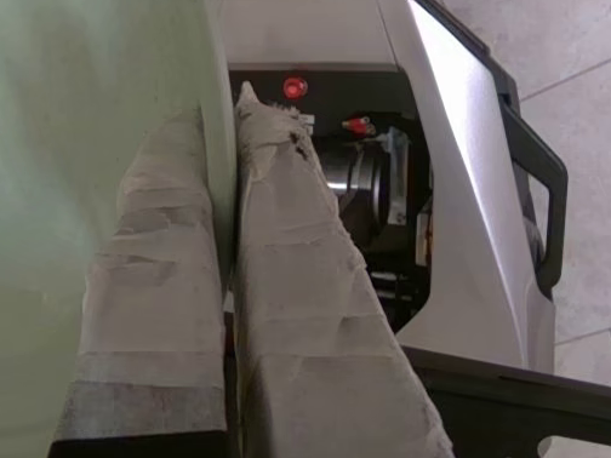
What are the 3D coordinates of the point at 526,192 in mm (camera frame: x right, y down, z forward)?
(236, -43, 911)

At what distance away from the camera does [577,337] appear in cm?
115.7

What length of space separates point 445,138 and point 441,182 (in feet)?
0.163

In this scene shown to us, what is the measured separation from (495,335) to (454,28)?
13.60 inches

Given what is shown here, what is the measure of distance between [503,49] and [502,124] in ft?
0.779

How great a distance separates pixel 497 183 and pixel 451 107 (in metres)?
0.099

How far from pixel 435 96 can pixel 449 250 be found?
17.5 cm

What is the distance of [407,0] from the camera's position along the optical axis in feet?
2.750

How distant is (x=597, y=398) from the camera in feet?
0.890

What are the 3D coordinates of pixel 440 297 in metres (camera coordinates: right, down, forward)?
(0.148, 0.077, 0.939)

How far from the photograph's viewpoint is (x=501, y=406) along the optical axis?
269 mm

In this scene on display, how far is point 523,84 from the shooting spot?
1079 mm

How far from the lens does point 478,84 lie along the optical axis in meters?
0.862

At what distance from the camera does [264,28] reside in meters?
0.911

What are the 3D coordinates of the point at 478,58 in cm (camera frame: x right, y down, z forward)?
(17.8, -18.2, 86.0)

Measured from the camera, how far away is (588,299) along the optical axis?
1.138 metres

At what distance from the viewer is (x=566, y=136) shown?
3.552 feet
